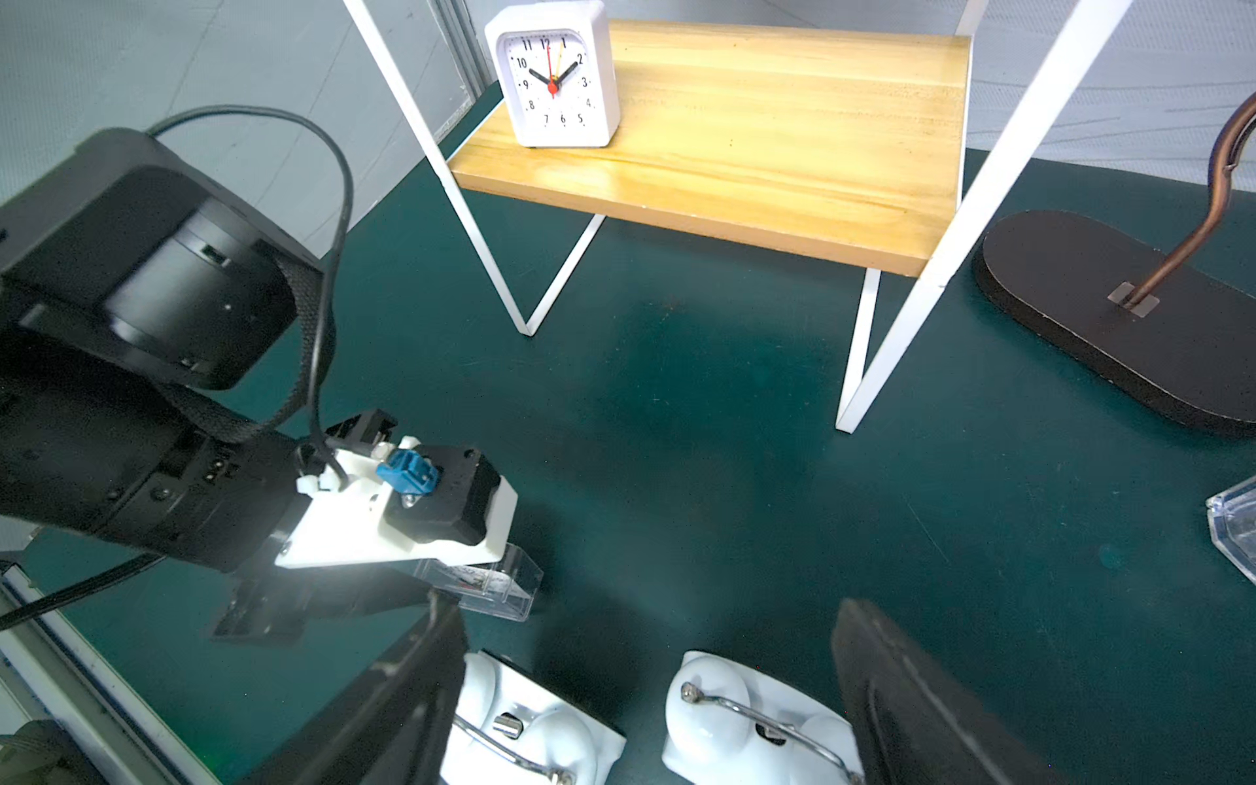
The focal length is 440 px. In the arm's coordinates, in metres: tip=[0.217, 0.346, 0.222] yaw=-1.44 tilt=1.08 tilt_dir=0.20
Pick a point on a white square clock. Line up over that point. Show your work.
White square clock: pixel (547, 39)
Where the gripper would land: (679, 673)
Gap right in the image: about -0.051 m
Gap up in the image: about 0.253 m
Image right, in the arm's axes = (cos(yaw), sin(yaw)) = (cos(-1.44), sin(-1.44)) = (0.130, -0.991)
Image up, in the arm's axes = (-sin(yaw), cos(yaw)) = (0.991, 0.130)
Move = gap right * image right + gap up * image up = -0.051 * (0.130, -0.991) + 0.253 * (0.991, 0.130) = (0.244, 0.083) m
New position = tip + move = (0.217, 0.346) + (0.244, 0.083) = (0.461, 0.429) m
Length of the move = sqrt(0.244^2 + 0.083^2) = 0.258 m
Already lined up (within 0.02 m)? 0.258 >= 0.02, so no
